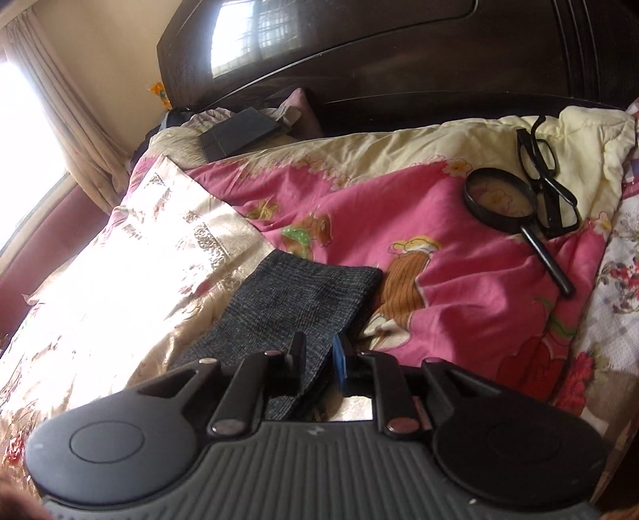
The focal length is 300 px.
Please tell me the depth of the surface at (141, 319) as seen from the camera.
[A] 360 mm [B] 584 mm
A
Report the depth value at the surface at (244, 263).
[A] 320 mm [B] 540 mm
A
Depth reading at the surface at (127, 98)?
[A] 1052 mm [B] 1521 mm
B
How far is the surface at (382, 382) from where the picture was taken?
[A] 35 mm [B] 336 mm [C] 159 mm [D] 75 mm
D
